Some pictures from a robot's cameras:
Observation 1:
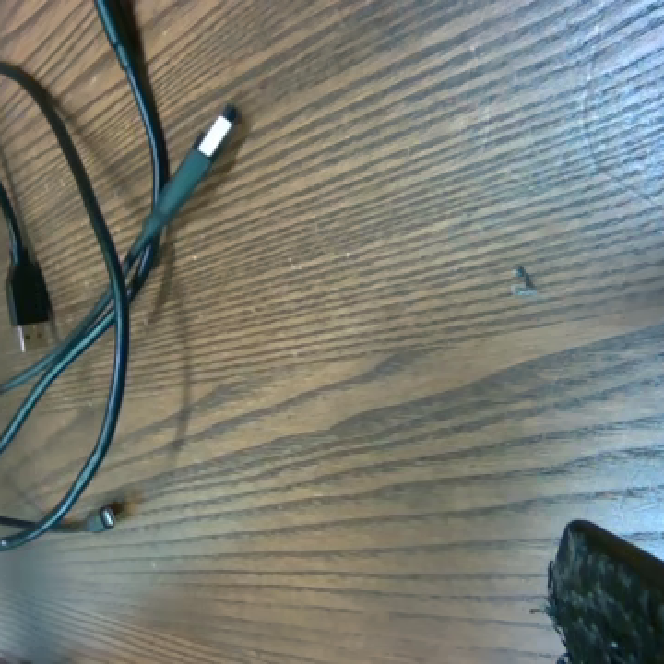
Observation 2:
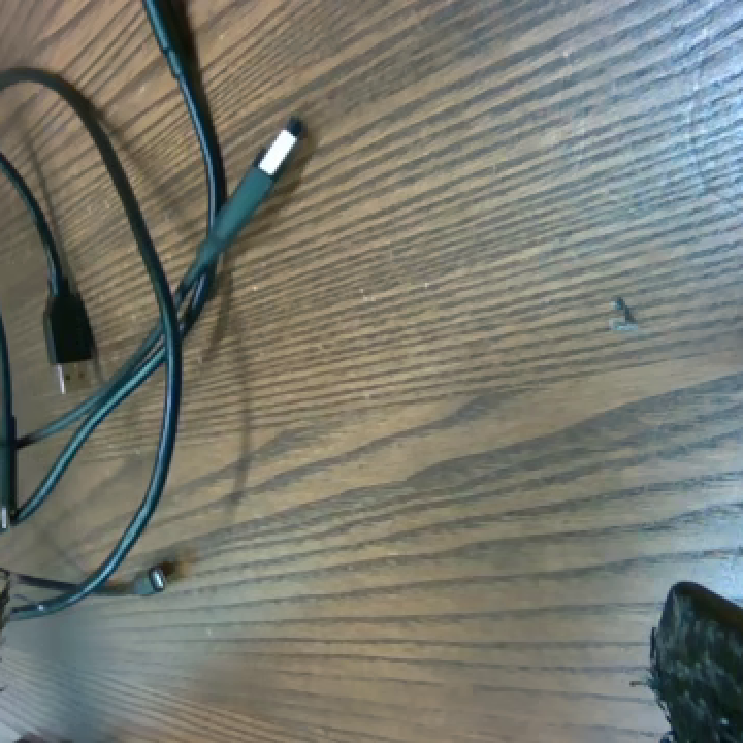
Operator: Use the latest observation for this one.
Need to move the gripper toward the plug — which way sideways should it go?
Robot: left
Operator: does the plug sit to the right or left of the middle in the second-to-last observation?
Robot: left
